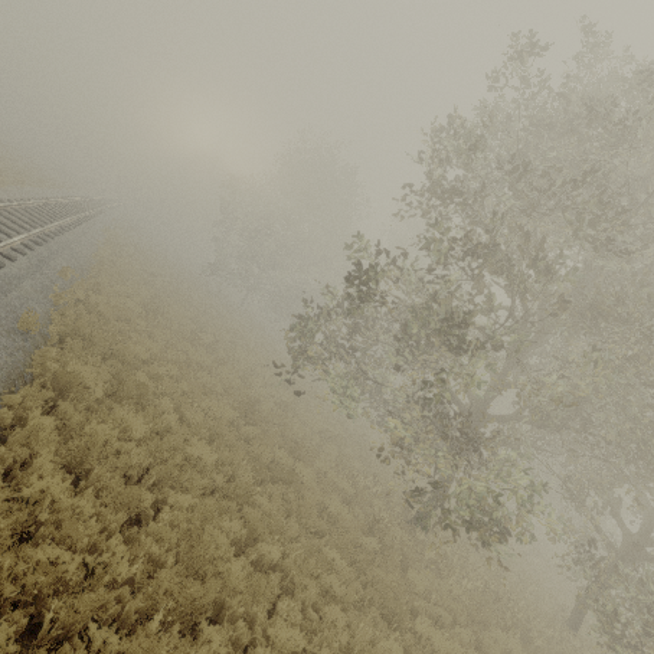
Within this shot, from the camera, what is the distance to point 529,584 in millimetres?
17644

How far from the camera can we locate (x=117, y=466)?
760cm

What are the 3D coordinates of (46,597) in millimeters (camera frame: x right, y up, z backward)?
(-2901, -2748, -4927)

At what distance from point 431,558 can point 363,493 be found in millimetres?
2394

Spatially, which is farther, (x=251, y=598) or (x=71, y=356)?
(x=71, y=356)

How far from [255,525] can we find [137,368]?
6.02 meters

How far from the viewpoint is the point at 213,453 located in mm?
9779

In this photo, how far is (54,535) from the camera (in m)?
5.71

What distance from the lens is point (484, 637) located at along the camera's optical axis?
1125 cm

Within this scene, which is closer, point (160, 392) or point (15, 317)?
point (15, 317)

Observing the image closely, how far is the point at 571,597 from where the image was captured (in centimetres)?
2098

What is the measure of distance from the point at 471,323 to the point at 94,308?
10851 millimetres

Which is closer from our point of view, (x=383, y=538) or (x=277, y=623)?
(x=277, y=623)

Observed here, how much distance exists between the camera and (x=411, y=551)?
41.0ft

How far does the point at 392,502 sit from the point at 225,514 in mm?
8188

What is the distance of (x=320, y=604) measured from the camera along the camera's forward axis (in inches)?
328

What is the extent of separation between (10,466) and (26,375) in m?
2.55

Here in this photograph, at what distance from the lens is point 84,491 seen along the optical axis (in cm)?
659

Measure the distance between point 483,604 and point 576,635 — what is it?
14.1 feet

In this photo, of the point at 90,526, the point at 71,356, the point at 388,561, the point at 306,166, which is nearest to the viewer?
the point at 90,526

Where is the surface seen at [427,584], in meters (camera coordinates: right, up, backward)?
(2.36, -6.11, -11.97)

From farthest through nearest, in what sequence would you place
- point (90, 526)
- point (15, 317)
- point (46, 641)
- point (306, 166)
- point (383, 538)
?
point (306, 166)
point (383, 538)
point (15, 317)
point (90, 526)
point (46, 641)

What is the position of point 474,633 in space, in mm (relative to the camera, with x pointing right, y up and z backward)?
(3256, -6767, -11301)
